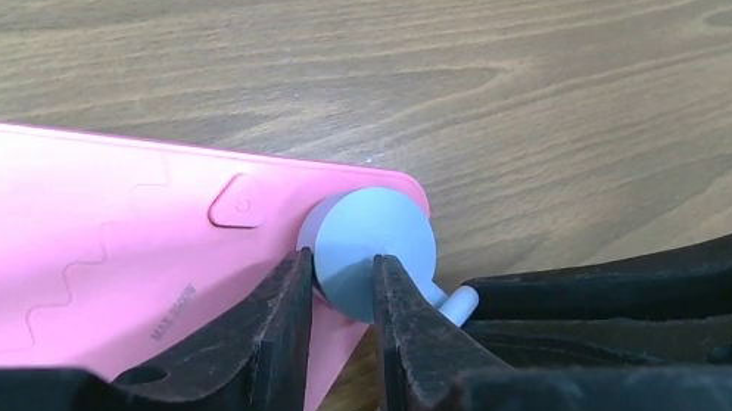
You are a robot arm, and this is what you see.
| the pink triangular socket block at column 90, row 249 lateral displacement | Left: 5.9 centimeters |
